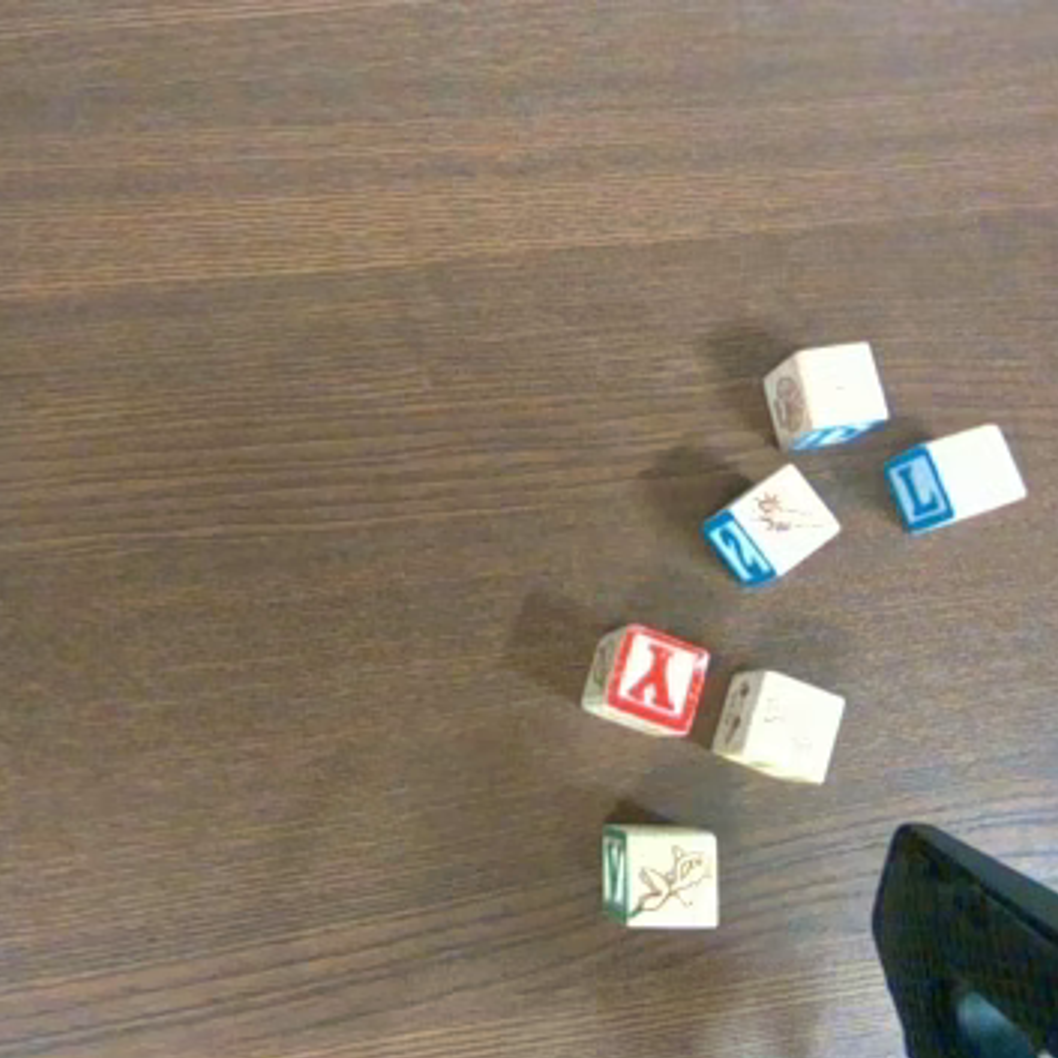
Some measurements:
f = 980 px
Someone wants to drag the pale cube seen at (x=660, y=858) to the blue-marked cube seen at (x=954, y=478). Do they drag it right or left in the picture? Return JSON. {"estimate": "right"}
In relation to the blue-marked cube seen at (x=954, y=478), is the red-lettered cube seen at (x=648, y=669) right or left in the image? Return JSON. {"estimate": "left"}
When the blue-marked cube seen at (x=954, y=478) is moved to the pale cube seen at (x=660, y=858), is the motion up or down in the image? Return JSON. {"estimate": "down"}
Is the red-lettered cube seen at (x=648, y=669) too wide for a 2cm grip? Return JSON. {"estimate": true}
Tell me whether the red-lettered cube seen at (x=648, y=669) needs to go down or up in the image to reach the pale cube seen at (x=660, y=858). Return JSON. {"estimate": "down"}
Does the pale cube seen at (x=660, y=858) come in narrower than 5.3cm? Return JSON. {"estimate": true}
